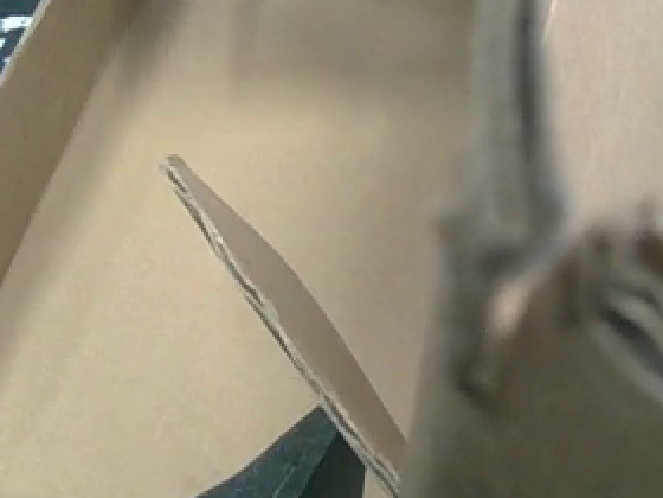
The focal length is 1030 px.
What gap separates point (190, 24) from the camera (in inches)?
14.67

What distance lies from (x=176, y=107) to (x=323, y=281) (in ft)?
0.259

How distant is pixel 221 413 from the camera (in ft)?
1.050

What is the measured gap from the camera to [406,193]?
1.144 ft

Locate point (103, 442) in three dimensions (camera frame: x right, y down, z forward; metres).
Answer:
(-0.066, 0.058, 0.317)

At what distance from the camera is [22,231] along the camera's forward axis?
339 mm

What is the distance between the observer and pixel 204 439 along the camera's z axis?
31.7 cm

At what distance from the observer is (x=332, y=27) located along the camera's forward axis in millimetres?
373

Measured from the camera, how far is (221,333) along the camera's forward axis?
0.330 metres

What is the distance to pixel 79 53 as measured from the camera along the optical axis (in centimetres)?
34.1

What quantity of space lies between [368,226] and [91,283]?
0.290 ft

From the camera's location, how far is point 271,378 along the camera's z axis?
324 millimetres

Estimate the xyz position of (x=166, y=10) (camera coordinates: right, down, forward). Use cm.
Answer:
(-5.5, -8.2, 37.5)

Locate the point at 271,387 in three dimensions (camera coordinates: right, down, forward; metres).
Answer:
(-0.017, 0.043, 0.323)
